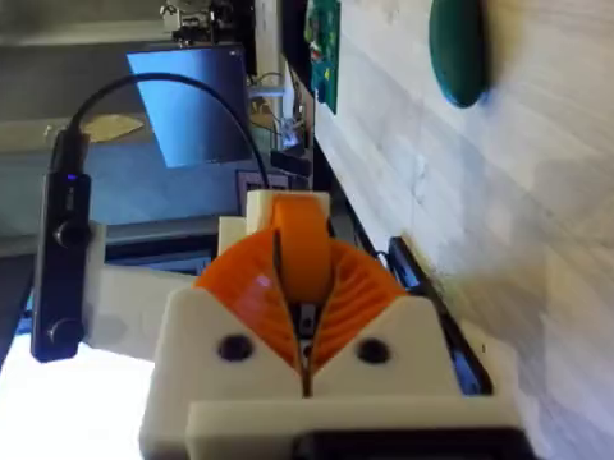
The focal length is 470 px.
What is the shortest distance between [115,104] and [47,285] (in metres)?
4.66

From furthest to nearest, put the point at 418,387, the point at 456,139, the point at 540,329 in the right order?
the point at 456,139 → the point at 540,329 → the point at 418,387

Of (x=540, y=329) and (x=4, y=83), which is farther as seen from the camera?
(x=4, y=83)

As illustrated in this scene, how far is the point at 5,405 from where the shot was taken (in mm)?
2756

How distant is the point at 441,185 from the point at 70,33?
7.62 m

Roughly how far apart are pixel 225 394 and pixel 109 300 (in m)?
0.24

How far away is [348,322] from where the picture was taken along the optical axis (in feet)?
0.50

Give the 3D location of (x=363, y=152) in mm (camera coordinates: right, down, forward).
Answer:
(73, -100, 602)

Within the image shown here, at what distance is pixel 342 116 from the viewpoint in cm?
69.2

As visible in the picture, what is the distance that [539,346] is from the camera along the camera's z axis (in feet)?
0.95

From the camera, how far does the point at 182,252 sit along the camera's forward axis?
3.74m

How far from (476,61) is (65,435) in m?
3.02

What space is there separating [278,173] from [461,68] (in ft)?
5.62

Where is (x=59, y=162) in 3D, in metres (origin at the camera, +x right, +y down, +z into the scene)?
(-0.174, -0.047, 0.324)

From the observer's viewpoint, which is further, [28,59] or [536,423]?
[28,59]

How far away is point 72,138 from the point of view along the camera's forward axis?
32.8 cm

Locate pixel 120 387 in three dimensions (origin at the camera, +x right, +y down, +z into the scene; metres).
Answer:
(-1.137, 0.965, 2.848)

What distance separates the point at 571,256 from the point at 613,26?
11.5cm

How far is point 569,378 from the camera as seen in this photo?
0.27 metres

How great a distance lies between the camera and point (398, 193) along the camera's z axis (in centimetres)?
49.7

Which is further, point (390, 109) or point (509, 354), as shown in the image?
point (390, 109)

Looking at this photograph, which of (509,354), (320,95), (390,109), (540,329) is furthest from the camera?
(320,95)

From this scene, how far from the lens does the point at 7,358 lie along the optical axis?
2.85m
